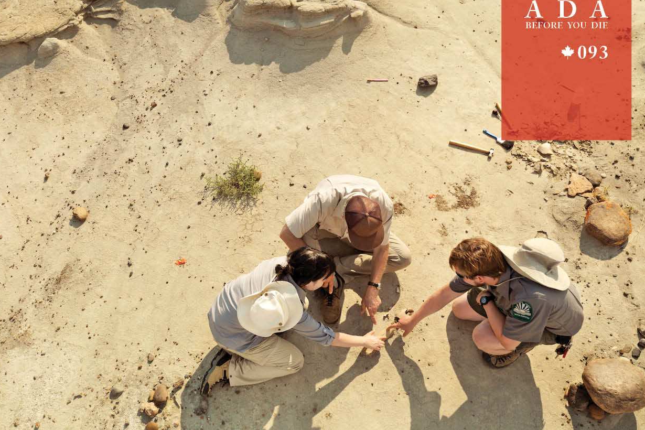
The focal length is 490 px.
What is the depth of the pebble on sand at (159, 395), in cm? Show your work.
Edge pixels: (161, 383), (161, 407)
Real size ≈ 20.4 cm
Size in the image = 407 - 383 = 24 px
Depth = focal length · real size / size in the image = 490 · 20.4 / 24 = 416.5 cm
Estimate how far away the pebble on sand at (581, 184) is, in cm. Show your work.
Edge pixels: (566, 186), (593, 186)
Real size ≈ 27.2 cm
Size in the image = 593 - 566 = 27 px
Depth = focal length · real size / size in the image = 490 · 27.2 / 27 = 493.6 cm
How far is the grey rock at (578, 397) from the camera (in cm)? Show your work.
Edge pixels: (578, 383), (578, 410)
Real size ≈ 22.0 cm
Size in the image = 410 - 383 = 27 px
Depth = focal length · real size / size in the image = 490 · 22.0 / 27 = 399.3 cm
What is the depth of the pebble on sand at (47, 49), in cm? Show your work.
Edge pixels: (38, 47), (61, 47)
Real size ≈ 30.1 cm
Size in the image = 61 - 38 = 23 px
Depth = focal length · real size / size in the image = 490 · 30.1 / 23 = 641.3 cm
